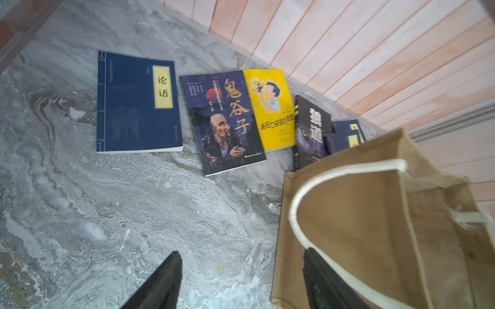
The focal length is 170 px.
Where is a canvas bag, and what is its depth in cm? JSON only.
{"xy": [377, 220], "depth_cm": 21.8}
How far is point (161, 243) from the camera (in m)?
0.28
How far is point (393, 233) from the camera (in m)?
0.20
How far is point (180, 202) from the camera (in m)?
0.30
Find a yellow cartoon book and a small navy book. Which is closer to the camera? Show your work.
Yellow cartoon book: pixel (270, 97), depth ≈ 45.0 cm
Small navy book: pixel (138, 106), depth ≈ 31.2 cm
Compare the depths: 31.2 < 45.0
Closer to the camera: small navy book
